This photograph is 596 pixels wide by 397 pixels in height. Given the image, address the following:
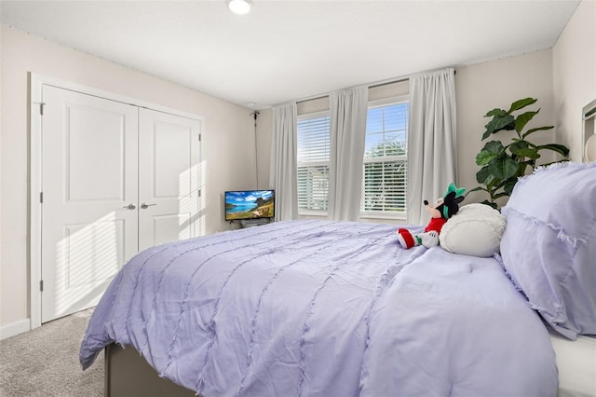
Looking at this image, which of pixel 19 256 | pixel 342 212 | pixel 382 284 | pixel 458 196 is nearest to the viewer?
pixel 382 284

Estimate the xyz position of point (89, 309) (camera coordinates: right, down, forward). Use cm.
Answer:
(-211, 113, 289)

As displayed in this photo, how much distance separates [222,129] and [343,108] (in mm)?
1848

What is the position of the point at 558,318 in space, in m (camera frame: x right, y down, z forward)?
(0.63, 0.29, 0.69)

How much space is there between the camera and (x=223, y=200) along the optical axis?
4414mm

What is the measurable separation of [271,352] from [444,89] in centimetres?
344

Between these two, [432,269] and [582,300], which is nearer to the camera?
[582,300]

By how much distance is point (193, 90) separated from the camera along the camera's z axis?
394 cm

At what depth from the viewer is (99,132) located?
9.79 feet

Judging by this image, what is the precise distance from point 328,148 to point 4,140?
11.5ft

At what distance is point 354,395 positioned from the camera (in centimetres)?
79

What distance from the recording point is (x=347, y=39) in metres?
2.67

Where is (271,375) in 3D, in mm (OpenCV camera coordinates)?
(-85, 565, 915)

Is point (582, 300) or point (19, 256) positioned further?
point (19, 256)

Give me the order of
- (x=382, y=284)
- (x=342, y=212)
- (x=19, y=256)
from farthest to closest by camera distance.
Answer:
(x=342, y=212), (x=19, y=256), (x=382, y=284)

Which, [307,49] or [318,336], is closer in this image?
[318,336]

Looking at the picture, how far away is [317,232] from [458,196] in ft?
3.07

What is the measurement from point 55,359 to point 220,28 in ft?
9.30

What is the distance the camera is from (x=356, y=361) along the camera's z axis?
31.4 inches

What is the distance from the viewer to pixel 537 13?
232 cm

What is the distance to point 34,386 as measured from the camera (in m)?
1.70

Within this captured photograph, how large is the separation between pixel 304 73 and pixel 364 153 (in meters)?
1.32

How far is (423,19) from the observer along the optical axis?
7.81ft
